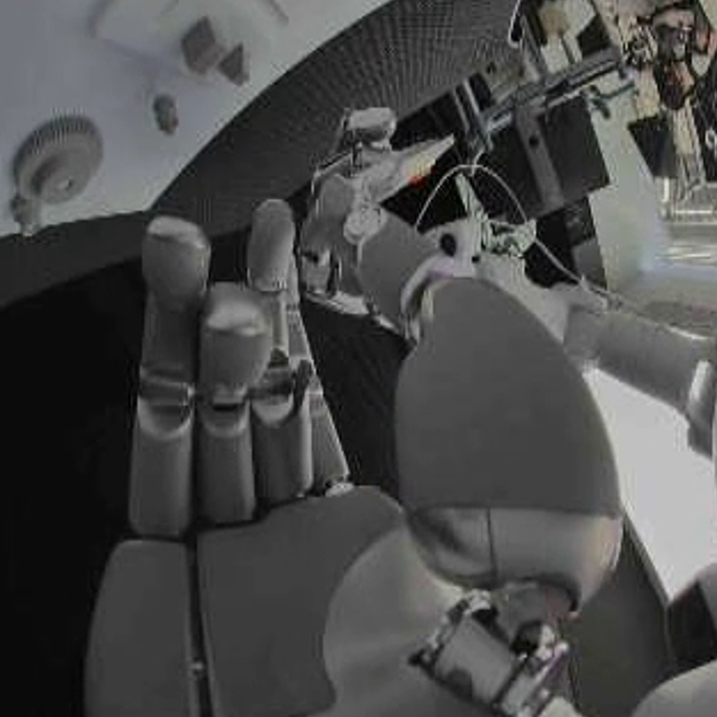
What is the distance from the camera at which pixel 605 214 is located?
7.076 feet

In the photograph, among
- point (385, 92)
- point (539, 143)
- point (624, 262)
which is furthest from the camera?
point (624, 262)

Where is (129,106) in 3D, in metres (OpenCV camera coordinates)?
(-0.148, -0.125, 0.134)

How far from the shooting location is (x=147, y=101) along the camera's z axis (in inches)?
5.58

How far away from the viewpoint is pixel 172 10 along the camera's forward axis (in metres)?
0.093

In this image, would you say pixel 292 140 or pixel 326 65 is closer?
pixel 326 65

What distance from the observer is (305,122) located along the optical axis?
0.343 metres

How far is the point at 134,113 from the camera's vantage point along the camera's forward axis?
14.2cm

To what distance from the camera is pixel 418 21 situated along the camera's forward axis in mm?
231

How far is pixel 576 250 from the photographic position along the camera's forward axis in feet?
7.684

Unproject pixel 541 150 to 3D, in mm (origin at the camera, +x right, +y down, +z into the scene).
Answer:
(665, -579, 870)

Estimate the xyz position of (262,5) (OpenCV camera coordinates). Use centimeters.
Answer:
(-5.8, -16.5, 12.5)

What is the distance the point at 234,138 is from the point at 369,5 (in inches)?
6.97

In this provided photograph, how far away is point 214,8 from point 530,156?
1138 millimetres

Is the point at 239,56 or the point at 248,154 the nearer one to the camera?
the point at 239,56

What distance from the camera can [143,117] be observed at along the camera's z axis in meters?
0.152

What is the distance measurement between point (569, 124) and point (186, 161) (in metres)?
1.228

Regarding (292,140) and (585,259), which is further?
(585,259)

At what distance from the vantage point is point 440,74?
15.62 inches

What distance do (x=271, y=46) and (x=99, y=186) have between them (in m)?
0.168

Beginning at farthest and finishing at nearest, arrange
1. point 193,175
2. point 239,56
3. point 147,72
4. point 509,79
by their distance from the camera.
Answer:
point 509,79
point 193,175
point 239,56
point 147,72

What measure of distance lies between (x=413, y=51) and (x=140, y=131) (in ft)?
1.016

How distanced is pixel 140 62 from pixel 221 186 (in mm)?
274
